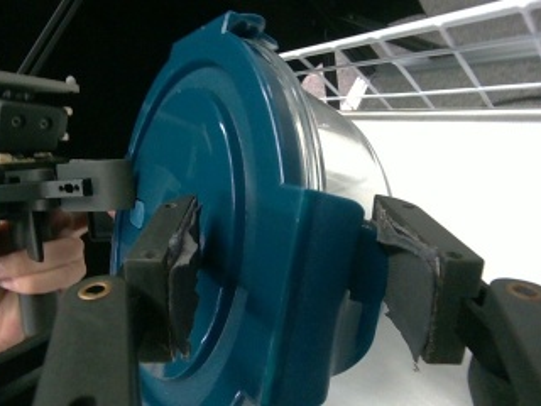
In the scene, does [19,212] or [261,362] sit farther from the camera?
[19,212]

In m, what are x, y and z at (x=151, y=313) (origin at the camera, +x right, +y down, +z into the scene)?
(-0.023, 0.021, 0.069)

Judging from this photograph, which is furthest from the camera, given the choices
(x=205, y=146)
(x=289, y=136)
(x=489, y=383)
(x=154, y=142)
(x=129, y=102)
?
(x=129, y=102)

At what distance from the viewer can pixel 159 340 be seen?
7.2 cm

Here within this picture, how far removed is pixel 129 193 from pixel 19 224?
82 millimetres

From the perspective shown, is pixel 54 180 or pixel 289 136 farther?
pixel 54 180

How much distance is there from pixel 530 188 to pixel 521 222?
0.013 m

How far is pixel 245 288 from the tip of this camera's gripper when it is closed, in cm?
3.0

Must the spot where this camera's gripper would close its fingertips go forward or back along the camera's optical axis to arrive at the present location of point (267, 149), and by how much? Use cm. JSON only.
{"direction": "back", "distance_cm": 2.6}

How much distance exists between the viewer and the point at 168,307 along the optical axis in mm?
70

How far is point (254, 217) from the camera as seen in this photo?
8.9cm

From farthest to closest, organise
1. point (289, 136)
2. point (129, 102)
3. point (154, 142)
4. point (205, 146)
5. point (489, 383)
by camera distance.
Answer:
point (129, 102) > point (154, 142) > point (205, 146) > point (289, 136) > point (489, 383)

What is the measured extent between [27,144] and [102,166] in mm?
99

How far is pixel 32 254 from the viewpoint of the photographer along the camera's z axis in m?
0.193

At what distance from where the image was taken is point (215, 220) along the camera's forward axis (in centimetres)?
10.1

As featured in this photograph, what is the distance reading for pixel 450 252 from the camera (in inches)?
2.78

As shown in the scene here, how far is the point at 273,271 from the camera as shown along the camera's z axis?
81mm

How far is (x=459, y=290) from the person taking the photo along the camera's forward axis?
7.0 cm

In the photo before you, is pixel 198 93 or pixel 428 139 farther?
pixel 428 139

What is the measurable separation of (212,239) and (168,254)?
0.101ft

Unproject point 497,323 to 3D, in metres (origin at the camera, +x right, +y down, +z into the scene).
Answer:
(0.037, 0.020, 0.062)

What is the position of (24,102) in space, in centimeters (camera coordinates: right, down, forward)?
(-15.1, -6.2, 21.8)

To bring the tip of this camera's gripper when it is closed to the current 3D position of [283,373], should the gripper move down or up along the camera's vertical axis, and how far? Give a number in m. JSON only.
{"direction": "down", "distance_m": 0.029}

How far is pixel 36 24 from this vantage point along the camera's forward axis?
0.905 meters

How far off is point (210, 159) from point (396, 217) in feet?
0.193

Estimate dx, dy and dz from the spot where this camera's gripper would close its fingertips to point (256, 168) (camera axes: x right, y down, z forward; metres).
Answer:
(-0.007, -0.015, -0.022)

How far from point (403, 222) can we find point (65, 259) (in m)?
0.219
